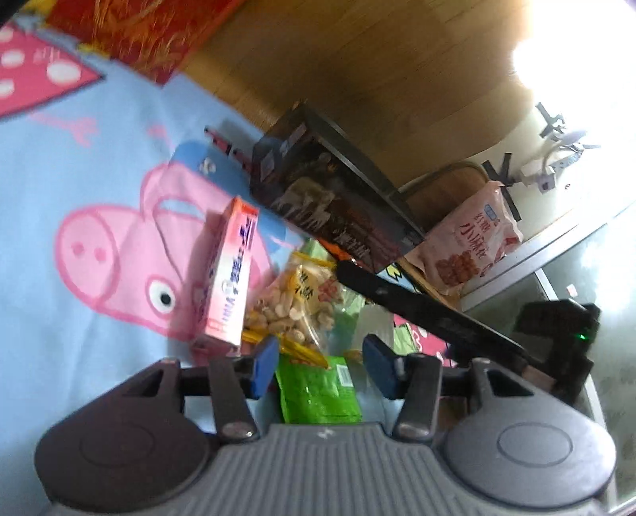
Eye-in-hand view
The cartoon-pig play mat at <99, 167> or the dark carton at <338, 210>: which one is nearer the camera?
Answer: The cartoon-pig play mat
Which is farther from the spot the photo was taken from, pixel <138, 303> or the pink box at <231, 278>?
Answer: The pink box at <231, 278>
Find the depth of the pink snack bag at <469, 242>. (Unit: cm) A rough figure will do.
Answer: Roughly 49 cm
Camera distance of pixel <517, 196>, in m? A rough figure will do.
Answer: Roughly 0.55 m
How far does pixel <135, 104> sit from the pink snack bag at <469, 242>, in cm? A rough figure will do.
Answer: Roughly 54 cm
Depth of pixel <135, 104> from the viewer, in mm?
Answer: Roughly 189 mm
